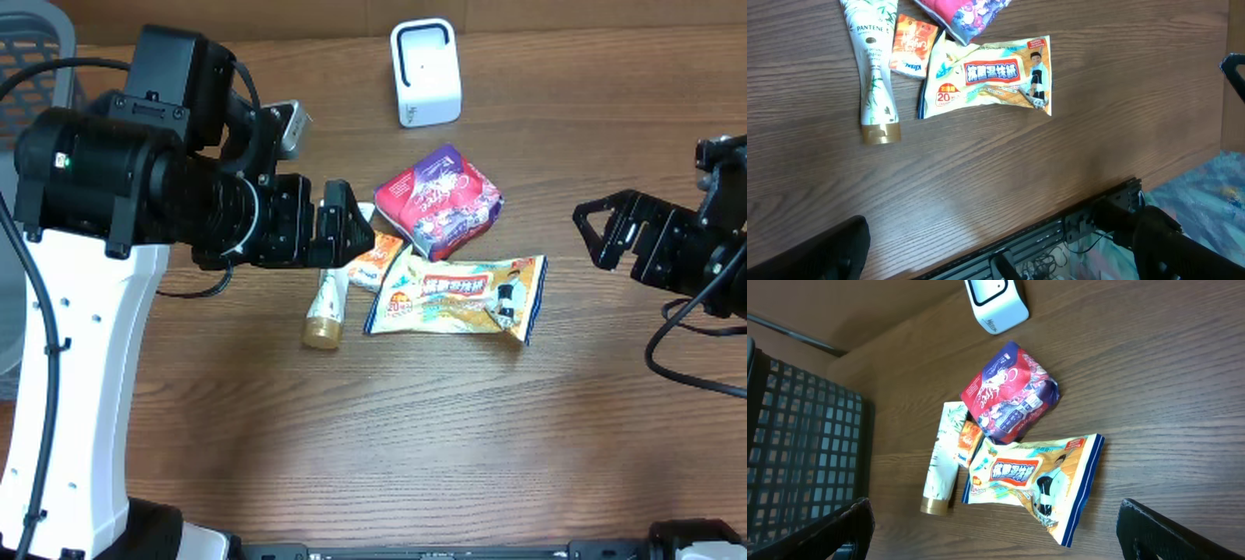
| distant one of the small orange sachet seen at (912, 45), the spot at pixel (1100, 156) | The spot at pixel (1100, 156). |
| depth reading for the spot at pixel (969, 114) | 42.6 cm. |
| nearer of the spot at pixel (816, 71) and the spot at pixel (1210, 17) | The spot at pixel (816, 71). |
| more distant: the spot at pixel (953, 117) or the spot at pixel (1044, 243) | The spot at pixel (1044, 243). |
| the Pantene tube seen at (875, 77) distance to camera | 30.8 cm. |
| the spot at pixel (777, 19) camera depth | 30.1 cm. |
